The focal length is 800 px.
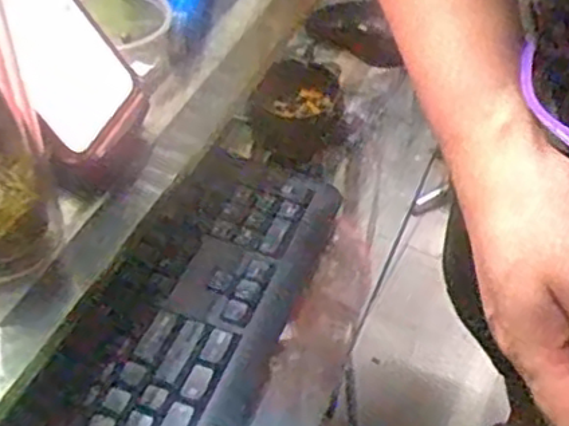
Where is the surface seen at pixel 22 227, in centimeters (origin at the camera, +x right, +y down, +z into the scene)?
(-13.4, 0.7, 42.9)

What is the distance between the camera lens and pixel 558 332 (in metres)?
0.33

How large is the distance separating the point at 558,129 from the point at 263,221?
35.5cm

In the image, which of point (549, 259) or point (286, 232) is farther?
point (286, 232)

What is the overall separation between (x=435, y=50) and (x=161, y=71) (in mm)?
247

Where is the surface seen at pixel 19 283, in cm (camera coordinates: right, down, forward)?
(-13.5, 3.6, 42.8)

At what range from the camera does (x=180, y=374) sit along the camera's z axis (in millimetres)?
514

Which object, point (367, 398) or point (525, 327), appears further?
point (367, 398)

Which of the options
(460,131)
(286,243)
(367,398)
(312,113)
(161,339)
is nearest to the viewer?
(460,131)

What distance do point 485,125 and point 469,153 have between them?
15mm

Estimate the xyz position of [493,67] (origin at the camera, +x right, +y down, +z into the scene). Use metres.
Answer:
(0.096, -0.067, 0.356)

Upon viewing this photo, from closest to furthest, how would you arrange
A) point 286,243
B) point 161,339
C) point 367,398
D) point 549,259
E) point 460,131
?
1. point 549,259
2. point 460,131
3. point 161,339
4. point 286,243
5. point 367,398

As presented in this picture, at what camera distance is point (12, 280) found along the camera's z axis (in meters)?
0.43

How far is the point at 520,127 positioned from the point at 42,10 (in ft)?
0.91

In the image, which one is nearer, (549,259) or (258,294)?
(549,259)

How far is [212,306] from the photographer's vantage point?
0.55 meters

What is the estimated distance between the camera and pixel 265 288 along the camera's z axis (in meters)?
0.57

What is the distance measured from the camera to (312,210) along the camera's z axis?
621mm

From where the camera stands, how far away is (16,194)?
423mm

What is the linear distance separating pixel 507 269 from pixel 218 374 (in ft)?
0.79

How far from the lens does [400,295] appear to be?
1.42 metres

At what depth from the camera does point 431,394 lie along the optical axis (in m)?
1.33

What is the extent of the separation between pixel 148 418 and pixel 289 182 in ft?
0.75
